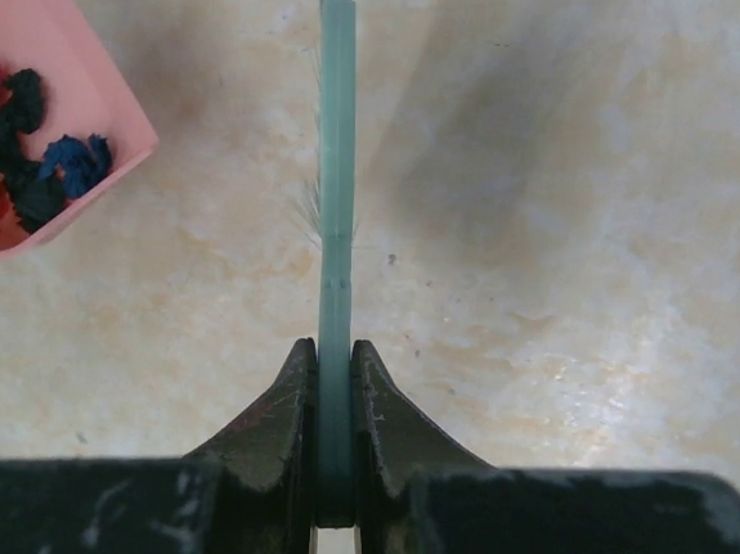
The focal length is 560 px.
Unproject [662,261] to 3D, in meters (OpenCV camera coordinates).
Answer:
(0.146, -0.008, 0.280)

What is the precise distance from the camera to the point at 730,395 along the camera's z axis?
0.276 metres

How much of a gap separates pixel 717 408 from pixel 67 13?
1.260ft

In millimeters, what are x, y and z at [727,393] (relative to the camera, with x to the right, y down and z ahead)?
(176, 58, 276)

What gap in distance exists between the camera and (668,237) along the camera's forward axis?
0.279 metres

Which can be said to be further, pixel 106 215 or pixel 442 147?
pixel 106 215

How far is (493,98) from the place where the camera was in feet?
0.979

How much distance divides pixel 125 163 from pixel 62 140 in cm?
4.5

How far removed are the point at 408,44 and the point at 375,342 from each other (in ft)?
0.561

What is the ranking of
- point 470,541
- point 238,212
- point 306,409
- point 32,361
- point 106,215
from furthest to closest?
point 32,361
point 106,215
point 238,212
point 306,409
point 470,541

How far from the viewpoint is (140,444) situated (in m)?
0.394

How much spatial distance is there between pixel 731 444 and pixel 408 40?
269 millimetres

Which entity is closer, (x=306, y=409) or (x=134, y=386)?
(x=306, y=409)

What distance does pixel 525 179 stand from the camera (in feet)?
0.974

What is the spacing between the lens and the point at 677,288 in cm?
27.9

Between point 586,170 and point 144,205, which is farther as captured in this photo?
point 144,205

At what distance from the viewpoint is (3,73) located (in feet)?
0.976

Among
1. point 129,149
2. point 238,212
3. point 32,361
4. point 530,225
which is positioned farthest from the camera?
point 32,361

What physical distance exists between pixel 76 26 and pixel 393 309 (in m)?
0.224

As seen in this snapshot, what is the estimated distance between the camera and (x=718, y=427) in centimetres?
27.9

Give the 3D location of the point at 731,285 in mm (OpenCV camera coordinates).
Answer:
(175, 4, 272)

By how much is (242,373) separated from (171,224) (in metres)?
0.110

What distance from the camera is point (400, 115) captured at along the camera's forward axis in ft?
1.033
